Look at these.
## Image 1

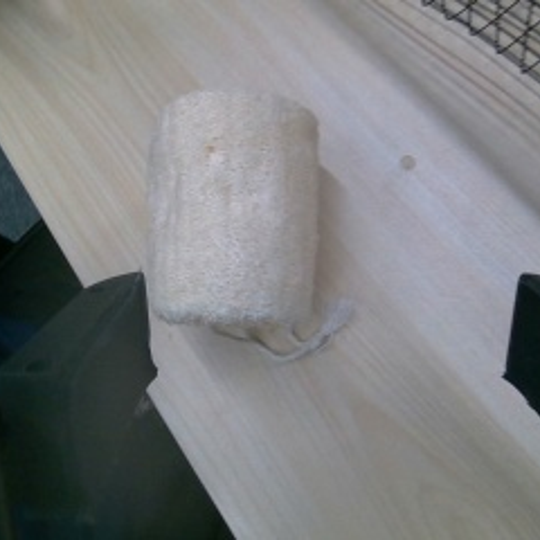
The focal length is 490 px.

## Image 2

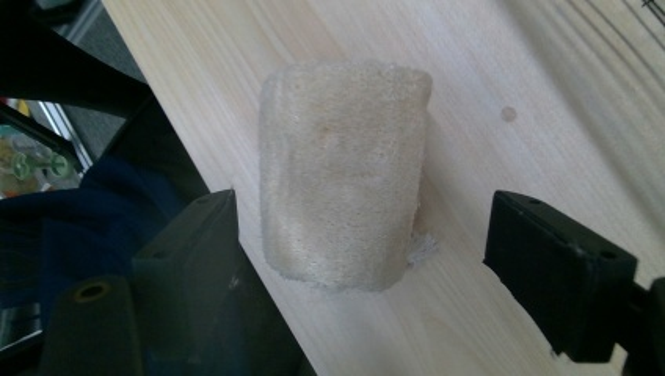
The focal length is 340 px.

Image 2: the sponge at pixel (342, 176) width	6 centimeters.
